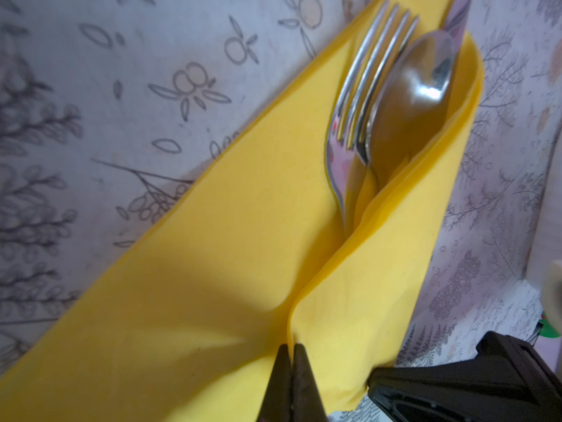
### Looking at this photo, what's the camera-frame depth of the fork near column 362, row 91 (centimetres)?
About 8.1 cm.

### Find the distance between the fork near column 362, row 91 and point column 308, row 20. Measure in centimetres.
About 2.6 cm.

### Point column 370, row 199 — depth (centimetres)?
About 9.4 cm.

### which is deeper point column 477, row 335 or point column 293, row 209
Point column 477, row 335.

